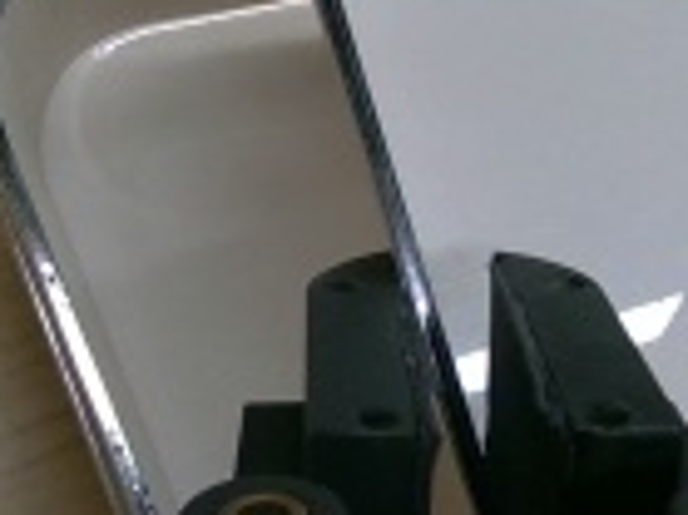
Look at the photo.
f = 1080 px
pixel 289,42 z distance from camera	15.7 centimetres
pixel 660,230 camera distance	12.7 centimetres
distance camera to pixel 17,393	13.0 centimetres
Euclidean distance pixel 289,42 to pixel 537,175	5.3 centimetres
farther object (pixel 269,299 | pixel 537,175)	pixel 269,299
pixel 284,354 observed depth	14.2 centimetres
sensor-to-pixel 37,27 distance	13.2 centimetres
